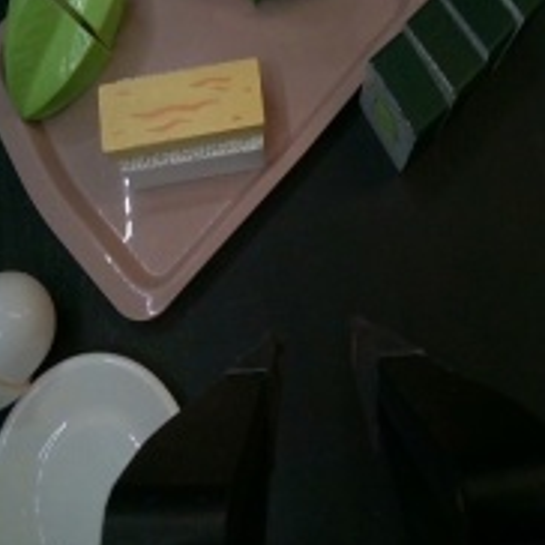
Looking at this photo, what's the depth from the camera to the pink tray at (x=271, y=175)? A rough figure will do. Approximately 0.24 meters.
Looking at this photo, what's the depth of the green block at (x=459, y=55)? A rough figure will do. Approximately 0.22 meters.
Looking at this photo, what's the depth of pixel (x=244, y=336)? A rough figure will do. Approximately 0.24 meters.
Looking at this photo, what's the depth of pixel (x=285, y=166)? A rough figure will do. Approximately 0.24 meters.
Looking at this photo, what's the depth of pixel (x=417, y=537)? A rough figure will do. Approximately 0.10 meters.
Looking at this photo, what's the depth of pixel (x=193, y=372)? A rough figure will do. Approximately 0.24 meters.
